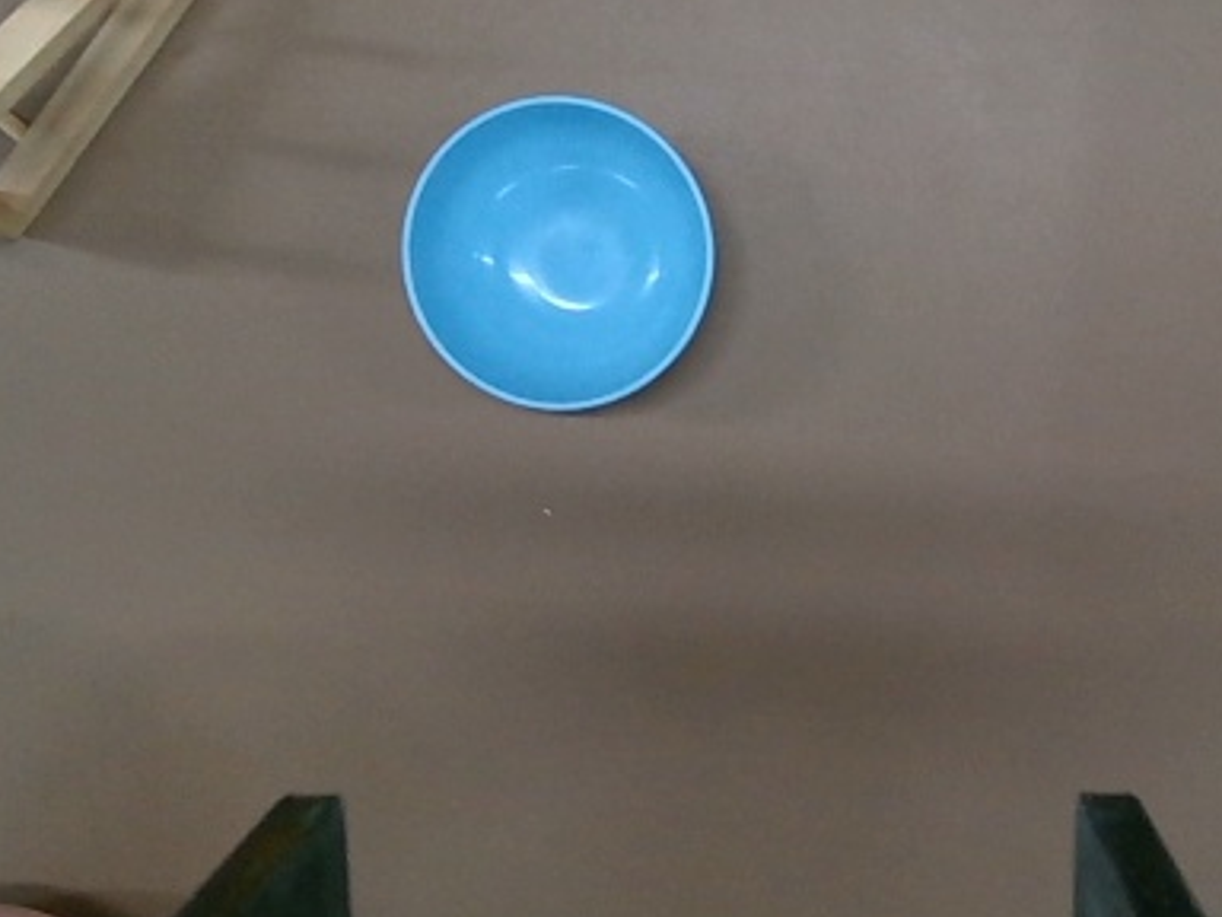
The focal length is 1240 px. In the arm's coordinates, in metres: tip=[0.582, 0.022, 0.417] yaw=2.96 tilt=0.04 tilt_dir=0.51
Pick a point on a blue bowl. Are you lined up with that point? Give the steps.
Blue bowl: pixel (561, 227)
Where the gripper would land: (801, 385)
Offset right in the picture ≈ -0.107 m
Offset up in the picture ≈ 0.075 m
Picture right, in the arm's axes = (cos(yaw), sin(yaw)) = (cos(2.96), sin(2.96)) = (-0.984, 0.181)
Picture up, in the arm's axes = (-sin(yaw), cos(yaw)) = (-0.181, -0.984)
Move = offset right · picture right + offset up · picture up = -0.107 · (-0.984, 0.181) + 0.075 · (-0.181, -0.984) = (0.092, -0.093) m
Target = tip + move = (0.582, 0.022) + (0.092, -0.093) = (0.674, -0.071) m
Distance to move = √(0.092² + (-0.093)²) = 0.131 m
Lined up (within 0.02 m)? 0.131 ≥ 0.02, so no
